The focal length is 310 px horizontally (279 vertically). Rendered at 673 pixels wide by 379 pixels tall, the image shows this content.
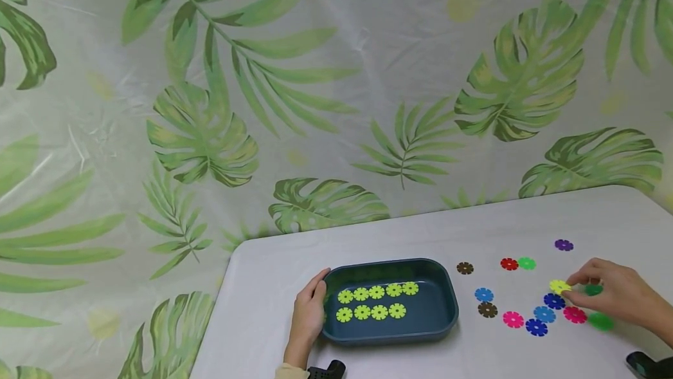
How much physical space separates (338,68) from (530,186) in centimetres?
54.7

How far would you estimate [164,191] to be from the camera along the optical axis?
0.598 meters

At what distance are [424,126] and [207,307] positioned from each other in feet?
2.012

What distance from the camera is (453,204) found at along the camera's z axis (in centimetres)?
76.3

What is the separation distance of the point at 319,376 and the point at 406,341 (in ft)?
0.525

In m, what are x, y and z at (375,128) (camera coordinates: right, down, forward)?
(0.075, -0.132, 0.607)

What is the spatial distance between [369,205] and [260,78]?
0.400m

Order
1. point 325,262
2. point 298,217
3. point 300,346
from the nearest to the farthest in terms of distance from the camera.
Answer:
point 300,346 → point 325,262 → point 298,217

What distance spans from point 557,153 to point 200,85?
2.395 feet

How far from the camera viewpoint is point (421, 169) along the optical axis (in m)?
0.685

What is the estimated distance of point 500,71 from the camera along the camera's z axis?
21.54 inches

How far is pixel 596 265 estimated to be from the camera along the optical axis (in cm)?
50.0

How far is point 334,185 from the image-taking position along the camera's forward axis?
28.30 inches

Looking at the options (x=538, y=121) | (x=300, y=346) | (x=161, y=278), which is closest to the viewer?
(x=300, y=346)

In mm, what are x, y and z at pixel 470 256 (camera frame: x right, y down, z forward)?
(288, 159, 655)

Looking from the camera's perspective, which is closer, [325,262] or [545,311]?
[545,311]

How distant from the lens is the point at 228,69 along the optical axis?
1.840 feet

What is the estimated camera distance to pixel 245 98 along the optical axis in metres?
0.593

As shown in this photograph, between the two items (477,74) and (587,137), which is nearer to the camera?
(477,74)

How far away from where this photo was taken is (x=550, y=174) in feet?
2.325

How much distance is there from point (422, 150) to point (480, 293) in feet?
1.092

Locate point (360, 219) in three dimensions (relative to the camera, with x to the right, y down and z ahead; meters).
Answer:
(0.065, 0.089, 0.814)
